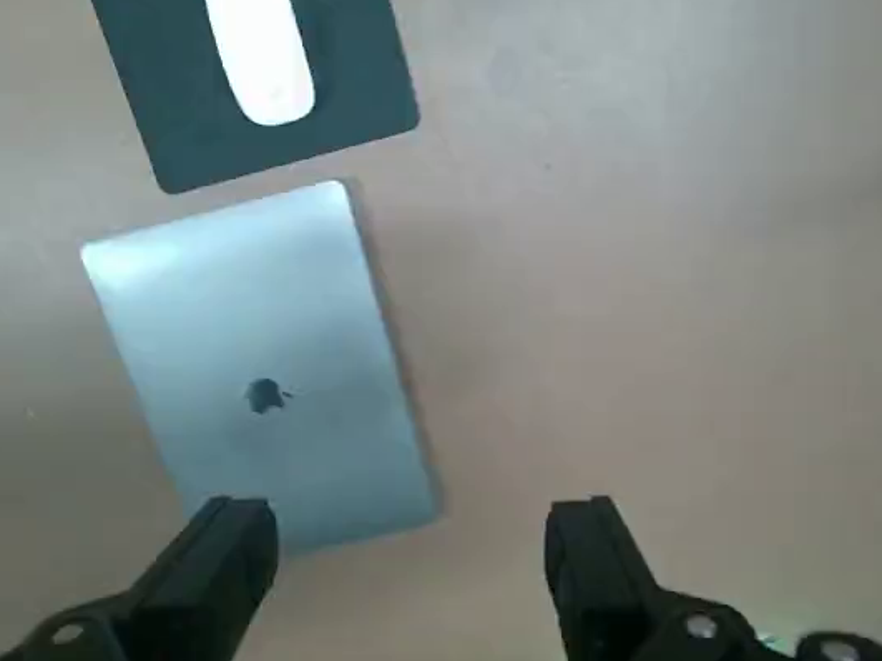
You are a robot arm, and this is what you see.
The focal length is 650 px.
Query: Looking at the picture, what's the actual width of the laptop?
A) 12 in B) 6 in C) 4 in D) 9 in
Result: D
Query: How far does the small dark logo at pixel <266, 396> sit from the laptop at pixel <243, 314>?
A) 6 in B) 3 in C) 12 in
Result: B
